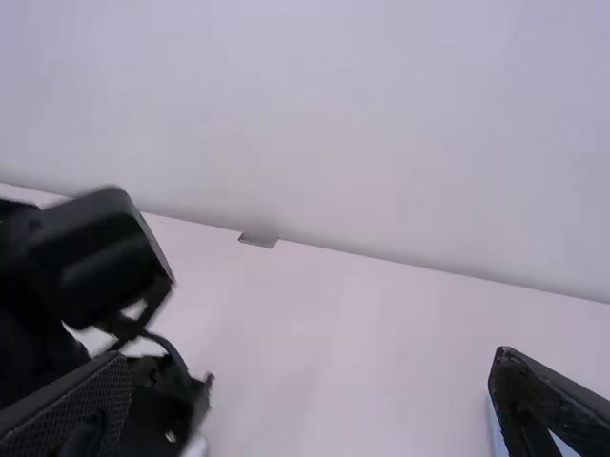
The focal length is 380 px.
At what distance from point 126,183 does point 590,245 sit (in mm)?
787

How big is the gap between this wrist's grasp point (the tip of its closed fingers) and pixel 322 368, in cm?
35.8

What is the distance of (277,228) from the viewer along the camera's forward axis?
26.53 inches

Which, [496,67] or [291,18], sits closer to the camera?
[496,67]

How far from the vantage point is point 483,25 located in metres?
0.442

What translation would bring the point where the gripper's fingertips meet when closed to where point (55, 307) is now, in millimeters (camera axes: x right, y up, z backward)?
(-124, -2, -87)

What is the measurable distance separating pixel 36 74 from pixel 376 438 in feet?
2.547

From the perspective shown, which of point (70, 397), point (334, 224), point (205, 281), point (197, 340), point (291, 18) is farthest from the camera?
point (334, 224)

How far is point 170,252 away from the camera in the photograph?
0.604m

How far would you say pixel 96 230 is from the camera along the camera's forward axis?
18.3cm

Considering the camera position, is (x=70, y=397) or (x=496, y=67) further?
(x=496, y=67)

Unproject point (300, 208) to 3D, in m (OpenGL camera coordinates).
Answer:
(-0.009, 0.041, -0.640)

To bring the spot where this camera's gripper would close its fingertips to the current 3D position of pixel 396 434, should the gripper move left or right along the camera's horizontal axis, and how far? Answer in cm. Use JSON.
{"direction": "right", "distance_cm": 8.9}

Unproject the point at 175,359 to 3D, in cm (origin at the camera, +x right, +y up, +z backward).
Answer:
(-9.6, -9.4, -27.5)

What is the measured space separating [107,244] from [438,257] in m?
0.533

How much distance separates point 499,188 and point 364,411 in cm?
36.0

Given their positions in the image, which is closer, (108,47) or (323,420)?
(323,420)

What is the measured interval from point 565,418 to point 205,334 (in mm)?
442

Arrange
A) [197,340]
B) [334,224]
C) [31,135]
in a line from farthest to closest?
[31,135] → [334,224] → [197,340]

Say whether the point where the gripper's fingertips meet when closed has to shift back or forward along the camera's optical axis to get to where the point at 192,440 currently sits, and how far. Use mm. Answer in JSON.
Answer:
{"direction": "forward", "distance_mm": 129}

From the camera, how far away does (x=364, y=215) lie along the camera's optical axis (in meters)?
0.614

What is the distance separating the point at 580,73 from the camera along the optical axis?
17.32 inches

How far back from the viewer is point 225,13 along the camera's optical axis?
514mm

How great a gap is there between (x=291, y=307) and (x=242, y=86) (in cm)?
33.4

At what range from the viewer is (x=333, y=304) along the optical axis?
20.56 inches

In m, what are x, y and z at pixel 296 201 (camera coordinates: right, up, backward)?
(-0.016, 0.054, -0.635)

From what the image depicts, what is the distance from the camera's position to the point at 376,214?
23.88 inches
